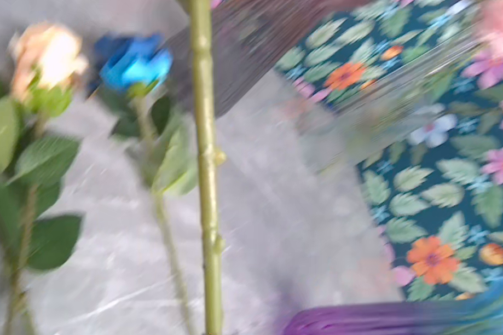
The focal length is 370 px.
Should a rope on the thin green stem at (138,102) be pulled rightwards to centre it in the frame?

Yes.

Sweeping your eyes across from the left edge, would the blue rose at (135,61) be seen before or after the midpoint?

Before.

